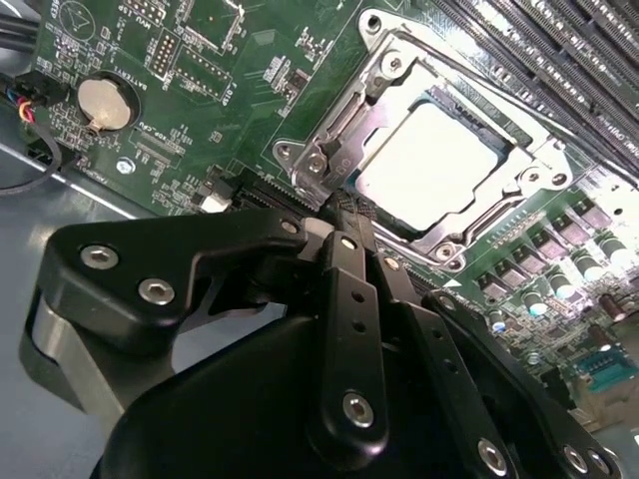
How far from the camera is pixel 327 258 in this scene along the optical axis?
10.8 centimetres

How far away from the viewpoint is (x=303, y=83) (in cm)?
14.2

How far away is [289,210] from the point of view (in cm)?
16.9

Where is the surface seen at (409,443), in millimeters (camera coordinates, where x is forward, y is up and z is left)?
(69, -36, -16)

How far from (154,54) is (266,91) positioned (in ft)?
0.137

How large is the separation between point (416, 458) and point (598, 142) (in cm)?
13.3

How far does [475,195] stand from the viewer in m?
0.156

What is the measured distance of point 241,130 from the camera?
155 millimetres

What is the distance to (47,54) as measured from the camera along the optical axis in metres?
0.145

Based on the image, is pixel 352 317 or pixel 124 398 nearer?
pixel 124 398

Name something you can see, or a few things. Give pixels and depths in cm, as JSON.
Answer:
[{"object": "cpu cover", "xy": [383, 99], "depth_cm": 13.6}, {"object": "green motherboard", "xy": [215, 105], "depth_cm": 15.0}]

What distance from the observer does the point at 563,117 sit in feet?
0.453

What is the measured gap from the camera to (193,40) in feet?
0.451

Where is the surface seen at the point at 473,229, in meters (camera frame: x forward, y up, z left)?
(0.167, 0.004, -0.066)

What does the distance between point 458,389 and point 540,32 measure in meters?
0.115

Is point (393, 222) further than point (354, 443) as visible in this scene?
Yes

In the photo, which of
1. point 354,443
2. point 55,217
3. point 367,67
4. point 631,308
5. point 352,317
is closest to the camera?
point 354,443

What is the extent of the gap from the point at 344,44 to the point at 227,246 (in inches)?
3.37
